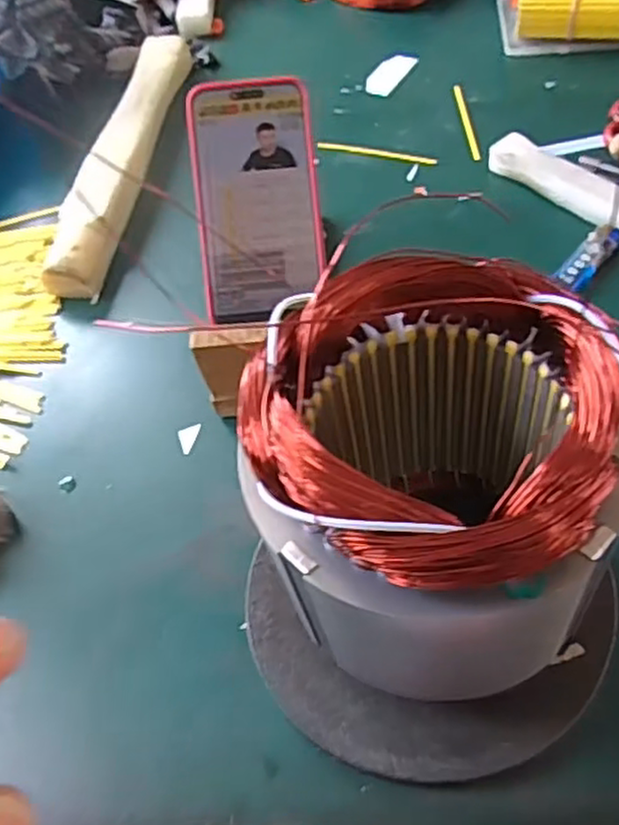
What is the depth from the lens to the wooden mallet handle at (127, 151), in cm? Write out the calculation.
Opposite edges: (168, 34), (59, 297)
Physical span parallel to the image plane: about 24.9 cm
Span in pixels = sqrt((168 - 59)^2 + (297 - 34)^2) = 285 px
Focal length: about 690 px
Depth = focal length * physical span / span in pixels = 690 * 24.9 / 285 = 60.3 cm
